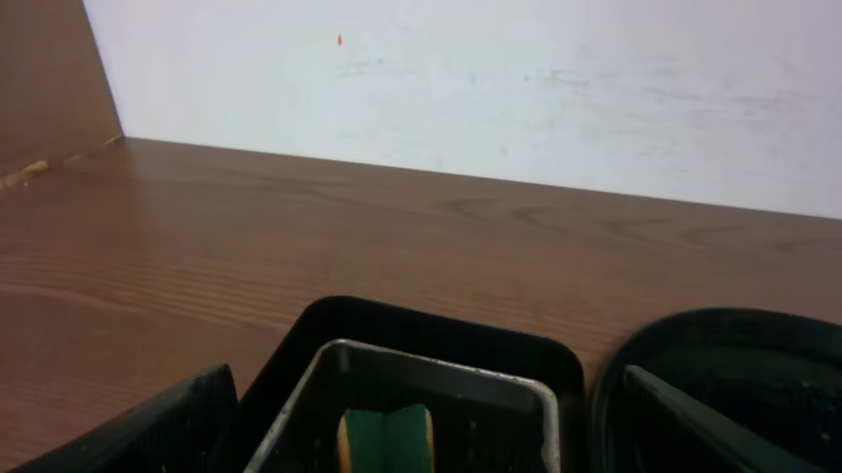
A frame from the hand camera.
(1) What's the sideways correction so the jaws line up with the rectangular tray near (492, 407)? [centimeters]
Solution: 4.6 centimeters to the right
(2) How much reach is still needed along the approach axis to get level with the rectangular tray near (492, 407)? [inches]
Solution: 5.3 inches
